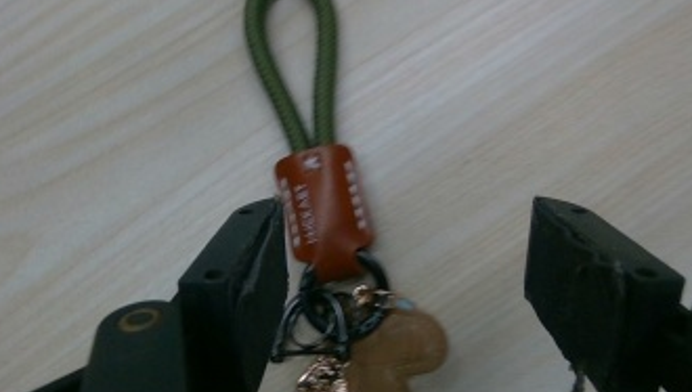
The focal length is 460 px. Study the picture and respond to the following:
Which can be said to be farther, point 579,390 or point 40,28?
point 40,28

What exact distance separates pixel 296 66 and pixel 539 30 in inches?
3.23

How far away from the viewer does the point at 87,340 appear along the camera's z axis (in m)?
0.148

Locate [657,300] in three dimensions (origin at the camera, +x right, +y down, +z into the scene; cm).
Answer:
(4.6, 1.6, 6.5)

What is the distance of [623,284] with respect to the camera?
0.067m

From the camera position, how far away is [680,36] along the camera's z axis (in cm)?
14.4

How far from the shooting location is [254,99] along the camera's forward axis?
0.153 metres

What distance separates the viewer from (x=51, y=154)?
0.512 feet

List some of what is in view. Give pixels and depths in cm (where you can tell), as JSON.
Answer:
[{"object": "metal rings", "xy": [332, 317]}, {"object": "small round metal charm", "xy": [321, 380], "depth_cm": 13.7}, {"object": "tan figure charm", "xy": [378, 376], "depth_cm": 13.4}, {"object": "keyring", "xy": [332, 260]}]

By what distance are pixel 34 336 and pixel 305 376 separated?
0.288 feet

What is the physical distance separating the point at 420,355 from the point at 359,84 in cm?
8.8

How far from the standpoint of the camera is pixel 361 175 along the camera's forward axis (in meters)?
0.148

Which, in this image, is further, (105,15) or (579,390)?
(105,15)

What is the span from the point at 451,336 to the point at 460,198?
1.71 inches

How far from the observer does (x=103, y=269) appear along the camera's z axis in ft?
0.493

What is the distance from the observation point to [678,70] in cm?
14.3

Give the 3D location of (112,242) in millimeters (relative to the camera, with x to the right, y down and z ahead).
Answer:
(-75, 15, 151)

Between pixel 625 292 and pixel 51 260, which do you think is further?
pixel 51 260
